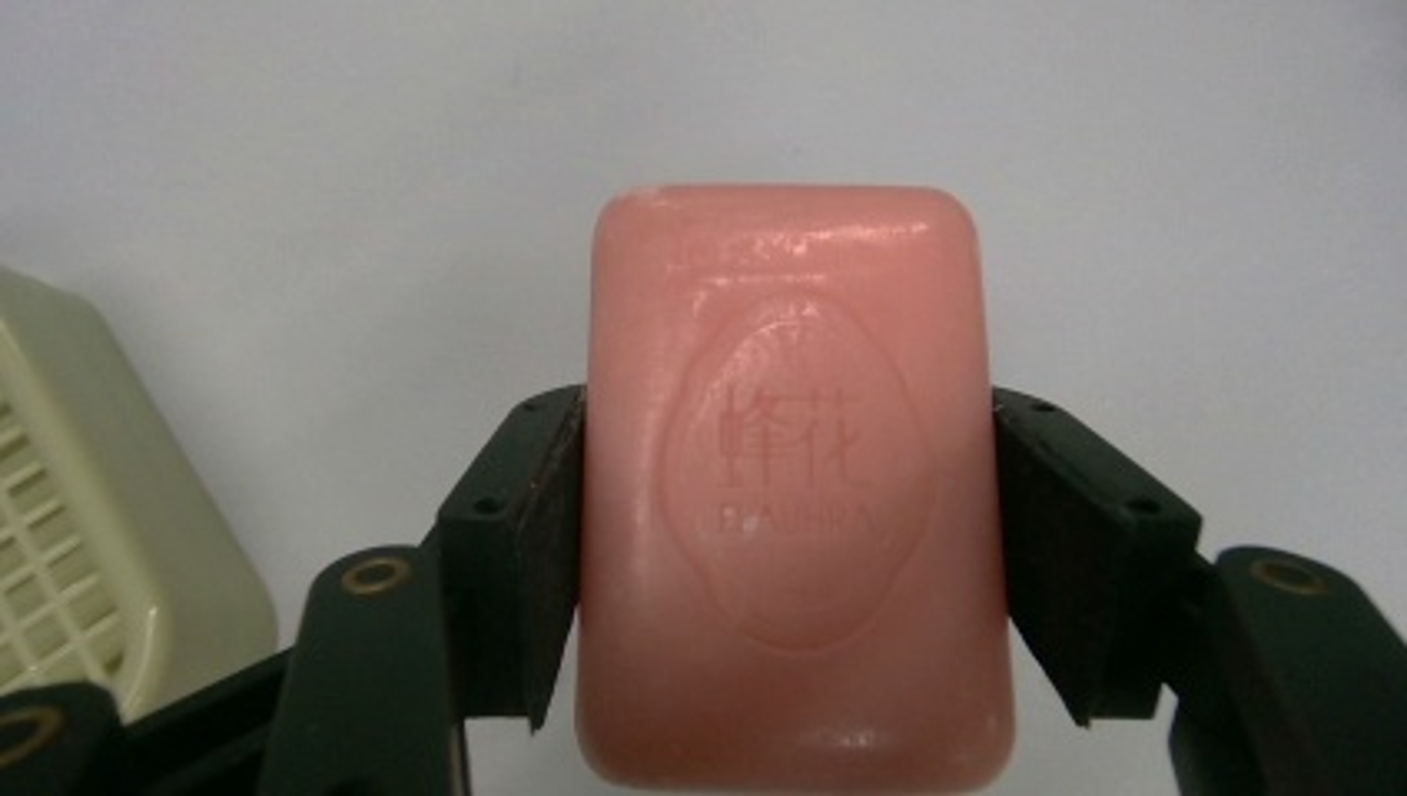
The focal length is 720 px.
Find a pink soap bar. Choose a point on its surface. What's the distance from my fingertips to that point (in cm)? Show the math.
Where the fingertips would meet: pixel (765, 446), depth ≈ 11.4 cm
Pink soap bar: pixel (798, 668), depth ≈ 8.0 cm
Ahead = object depth - fingertip depth = 8.0 - 11.4 = -3.4 cm
Right of the fingertips ≈ 0.1 cm
Down from the fingertips ≈ 2.3 cm
Straight-line distance = √(ahead² + right² + down²) = √((-3.4)² + 0.1² + 2.3²) = 4.1 cm
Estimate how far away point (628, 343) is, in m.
0.088
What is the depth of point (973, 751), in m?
0.080
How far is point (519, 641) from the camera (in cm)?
7.1
